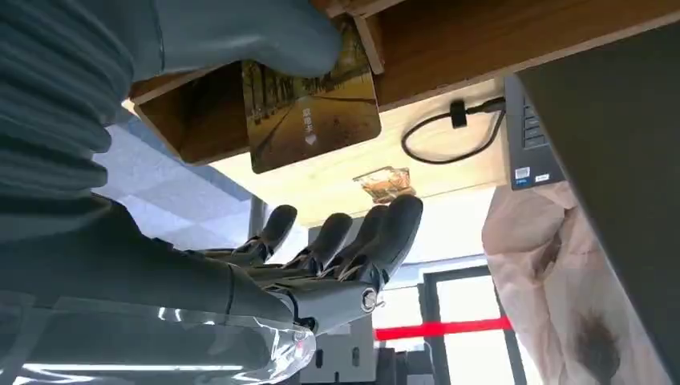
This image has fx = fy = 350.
Prompt: What is the direct line distance between the surface at (x=262, y=158) and the card at (x=313, y=112), in m?
Response: 0.027 metres

Prompt: What is the direct line distance between the surface at (x=185, y=189) and the surface at (x=592, y=24), in m?
Response: 1.992 metres

Prompt: What is the direct line distance between the surface at (x=119, y=145) and the surface at (x=639, y=180), in m?
Response: 1.793 metres

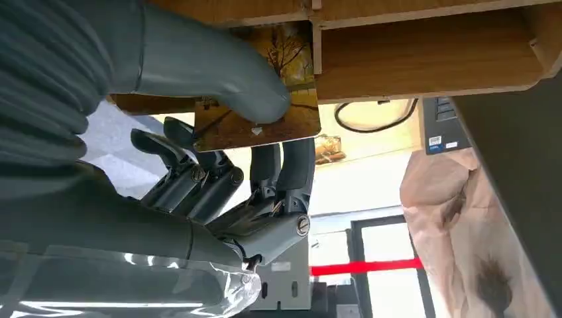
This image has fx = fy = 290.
Prompt: What is the direct line distance between the card at (x=299, y=99) and the surface at (x=344, y=198), in m?
Response: 2.670 metres

Prompt: What is the direct line distance between the surface at (x=344, y=303) and the surface at (x=396, y=115), in m?
Response: 0.779 metres

Prompt: What is the direct line distance between the surface at (x=474, y=139) and the surface at (x=445, y=199), in m?
Response: 0.560 metres

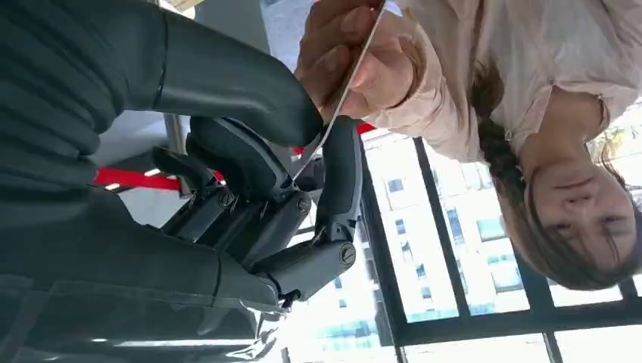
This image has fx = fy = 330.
Prompt: What is the direct line distance between the surface at (x=407, y=195) and the surface at (x=498, y=233), in m?
Response: 0.889 metres

Prompt: What is the direct line distance between the surface at (x=456, y=236) and the surface at (x=393, y=183), in m?
Response: 0.785 metres

Prompt: What is the direct line distance between the surface at (x=409, y=153) and the surface at (x=455, y=243), in m?
Response: 0.968 metres

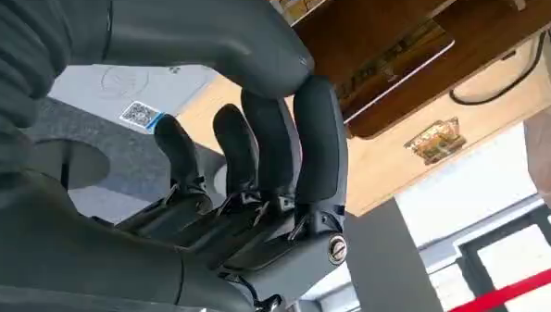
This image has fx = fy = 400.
Prompt: What is the direct line distance between the surface at (x=361, y=83) and the surface at (x=360, y=123), in m?
Response: 0.033 metres

Prompt: What is the direct line distance between the surface at (x=428, y=293) and the surface at (x=139, y=166), in m?
Response: 1.096 metres

Prompt: What is the direct line distance between the surface at (x=503, y=6) and the surface at (x=437, y=43), in m?
Response: 0.059 metres

